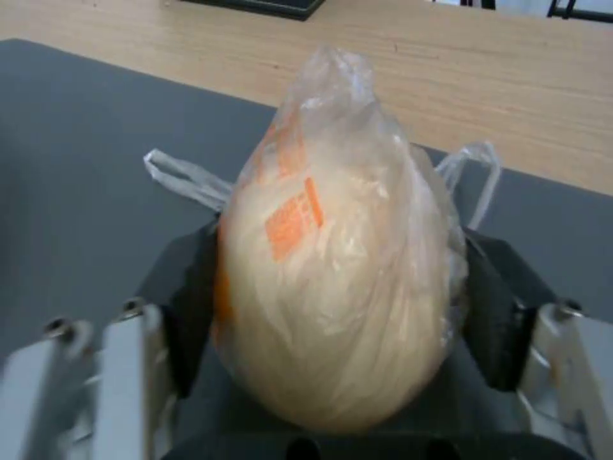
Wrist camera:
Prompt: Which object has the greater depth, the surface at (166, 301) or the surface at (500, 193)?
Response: The surface at (500, 193)

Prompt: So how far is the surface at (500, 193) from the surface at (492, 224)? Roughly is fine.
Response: 2 cm

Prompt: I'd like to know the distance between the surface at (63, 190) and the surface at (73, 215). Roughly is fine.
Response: 2 cm

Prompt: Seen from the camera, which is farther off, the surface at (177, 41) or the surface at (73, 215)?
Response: The surface at (177, 41)

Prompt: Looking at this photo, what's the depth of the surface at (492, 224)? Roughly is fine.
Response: 14 cm

